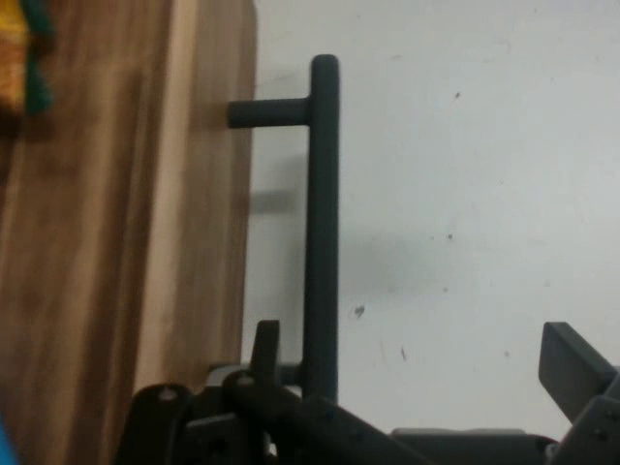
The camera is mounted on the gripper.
From the viewpoint of this photo, the handle bar located at <322, 223> is 253 millimetres away.
Of the surface at <175, 293> and the surface at <407, 75>, the camera is closer to the surface at <175, 293>.
The straight-line distance between the surface at <251, 332> and the handle bar located at <322, 223> is 109 millimetres.
